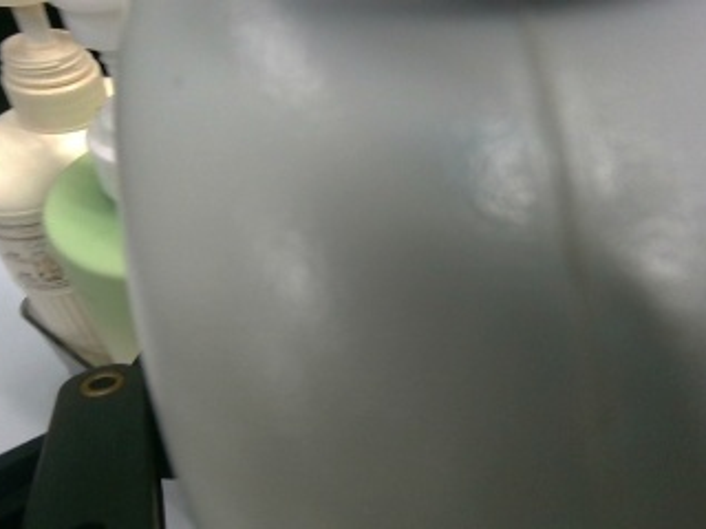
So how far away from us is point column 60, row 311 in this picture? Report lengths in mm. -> 224 millimeters
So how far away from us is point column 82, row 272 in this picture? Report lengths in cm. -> 15.2 centimeters
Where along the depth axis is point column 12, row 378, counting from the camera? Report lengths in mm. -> 305 millimeters
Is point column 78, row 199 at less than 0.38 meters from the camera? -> yep
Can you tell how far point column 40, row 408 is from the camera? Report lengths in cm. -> 29.4 centimeters
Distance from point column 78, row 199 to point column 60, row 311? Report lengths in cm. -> 9.1 centimeters
